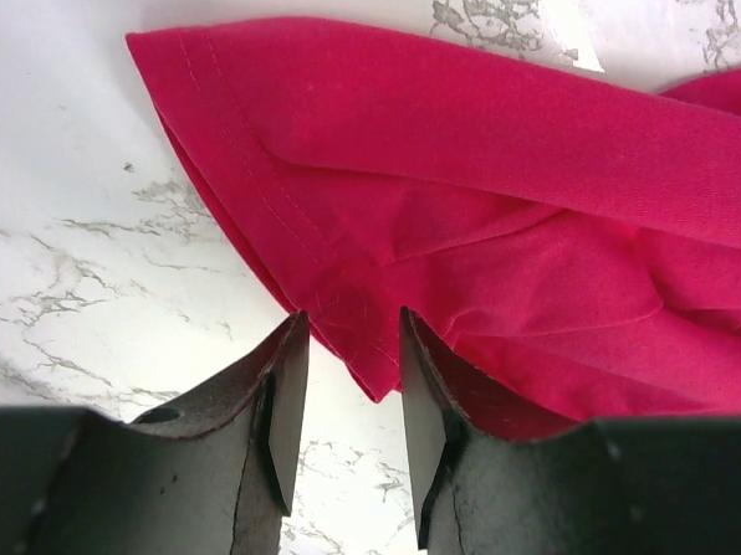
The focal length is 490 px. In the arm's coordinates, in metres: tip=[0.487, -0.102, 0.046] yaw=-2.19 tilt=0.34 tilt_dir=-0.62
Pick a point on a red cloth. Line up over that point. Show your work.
Red cloth: pixel (555, 214)
Going straight down, the gripper lands at: (351, 291)
Offset right in the image: about 0.060 m
Offset up in the image: about 0.029 m
Image right, in the arm's axes = (cos(yaw), sin(yaw)) = (cos(-2.19), sin(-2.19)) = (-0.580, -0.814)
Image up, in the arm's axes = (-sin(yaw), cos(yaw)) = (0.814, -0.580)
Move = offset right * image right + offset up * image up = 0.060 * (-0.580, -0.814) + 0.029 * (0.814, -0.580) = (-0.011, -0.066) m
Target = tip + move = (0.487, -0.102) + (-0.011, -0.066) = (0.476, -0.168) m
Length of the move = sqrt((-0.011)^2 + (-0.066)^2) = 0.067 m
Lined up before the move (within 0.02 m)? 0.067 >= 0.02, so no
